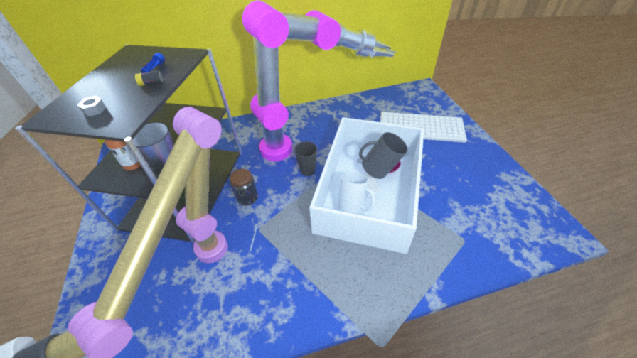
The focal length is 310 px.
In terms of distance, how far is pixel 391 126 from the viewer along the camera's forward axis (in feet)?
3.222

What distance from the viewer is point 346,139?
1.074 m

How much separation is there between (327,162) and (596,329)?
134.0 cm

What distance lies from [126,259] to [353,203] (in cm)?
51.8

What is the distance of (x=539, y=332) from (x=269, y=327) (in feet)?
3.899

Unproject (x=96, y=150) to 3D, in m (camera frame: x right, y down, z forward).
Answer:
(-1.517, -0.197, 2.113)

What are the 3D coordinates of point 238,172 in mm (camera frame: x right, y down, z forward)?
(-231, -17, 893)

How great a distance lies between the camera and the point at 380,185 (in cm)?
97.1

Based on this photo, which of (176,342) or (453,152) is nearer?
(176,342)

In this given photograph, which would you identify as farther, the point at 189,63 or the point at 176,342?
the point at 189,63

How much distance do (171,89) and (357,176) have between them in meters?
0.507

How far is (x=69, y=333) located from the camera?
0.486m

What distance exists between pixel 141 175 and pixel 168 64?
282 millimetres

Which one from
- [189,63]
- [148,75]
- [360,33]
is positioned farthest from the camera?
[360,33]

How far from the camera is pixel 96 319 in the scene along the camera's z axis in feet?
1.584

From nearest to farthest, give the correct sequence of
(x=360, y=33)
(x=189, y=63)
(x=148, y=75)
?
(x=148, y=75) → (x=189, y=63) → (x=360, y=33)

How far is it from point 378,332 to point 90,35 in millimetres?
1134

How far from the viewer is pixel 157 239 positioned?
548mm

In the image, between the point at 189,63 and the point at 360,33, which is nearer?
the point at 189,63

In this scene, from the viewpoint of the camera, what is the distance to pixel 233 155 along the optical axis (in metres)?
1.079

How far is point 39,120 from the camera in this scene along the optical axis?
24.81 inches

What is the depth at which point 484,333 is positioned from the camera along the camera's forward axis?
1.262 m

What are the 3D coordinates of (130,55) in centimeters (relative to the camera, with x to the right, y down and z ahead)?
(-49.2, -32.5, 81.0)
